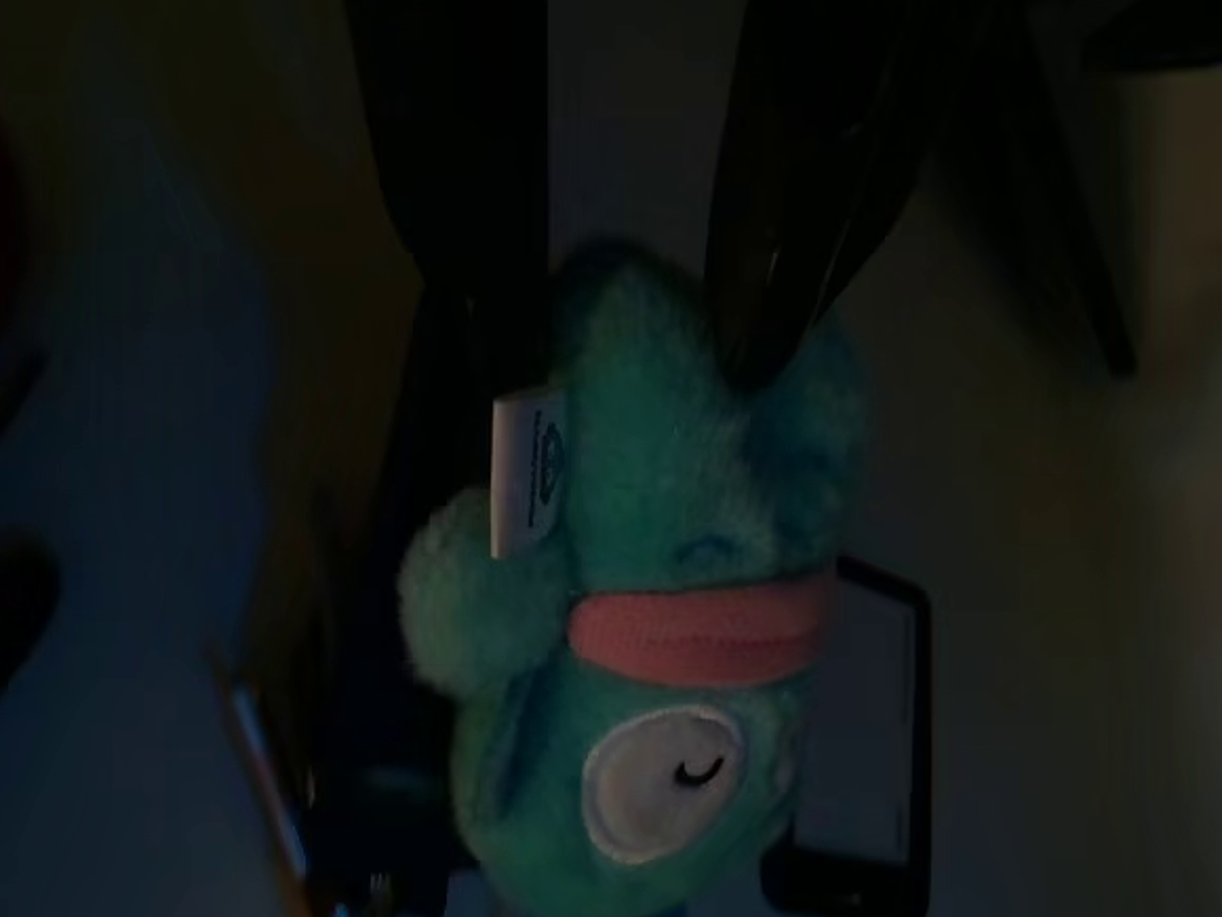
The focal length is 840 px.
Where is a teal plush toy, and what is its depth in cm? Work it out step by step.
Location: (620, 662)
Endpoints: (404, 569), (814, 647)
Size in the image = √((814 - 404)² + (647 - 569)²) = 417 px
Real size ≈ 5.4 cm
Distance = focal length × real size / size in the image = 840 × 5.4 / 417 = 10.9 cm
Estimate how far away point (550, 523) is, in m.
0.097
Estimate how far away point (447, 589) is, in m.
0.093
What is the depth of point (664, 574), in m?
0.099
